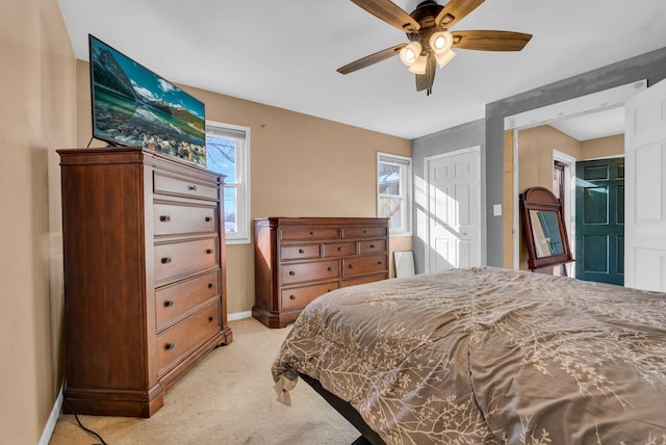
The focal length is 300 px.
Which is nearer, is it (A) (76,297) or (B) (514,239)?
(A) (76,297)

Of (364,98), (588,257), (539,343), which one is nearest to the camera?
(539,343)

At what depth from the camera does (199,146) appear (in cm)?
258

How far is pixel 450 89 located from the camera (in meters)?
3.14

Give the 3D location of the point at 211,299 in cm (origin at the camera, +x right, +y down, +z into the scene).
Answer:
(-97, 62, 242)

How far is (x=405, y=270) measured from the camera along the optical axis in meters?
4.81

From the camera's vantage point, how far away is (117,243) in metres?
1.65

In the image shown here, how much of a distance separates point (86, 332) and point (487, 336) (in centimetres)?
198

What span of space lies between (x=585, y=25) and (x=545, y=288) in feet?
6.44

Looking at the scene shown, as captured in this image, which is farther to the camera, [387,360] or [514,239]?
[514,239]

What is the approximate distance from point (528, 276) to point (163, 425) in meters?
2.20

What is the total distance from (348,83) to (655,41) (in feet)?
7.99

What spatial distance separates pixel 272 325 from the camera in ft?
9.87

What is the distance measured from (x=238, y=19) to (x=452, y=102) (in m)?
2.48

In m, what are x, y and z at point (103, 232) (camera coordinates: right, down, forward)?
(-1.26, 0.05, 1.65)

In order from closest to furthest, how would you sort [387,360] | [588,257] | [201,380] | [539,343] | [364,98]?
[539,343]
[387,360]
[201,380]
[364,98]
[588,257]

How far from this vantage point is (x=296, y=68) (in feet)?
8.79

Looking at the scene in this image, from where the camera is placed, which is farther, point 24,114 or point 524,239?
point 524,239

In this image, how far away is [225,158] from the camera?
11.0 ft

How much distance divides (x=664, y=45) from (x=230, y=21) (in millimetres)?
3342

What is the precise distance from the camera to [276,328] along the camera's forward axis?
3.00 meters

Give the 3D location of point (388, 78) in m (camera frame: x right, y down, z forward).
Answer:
(0.53, -1.38, 2.88)

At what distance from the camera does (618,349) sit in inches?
31.3
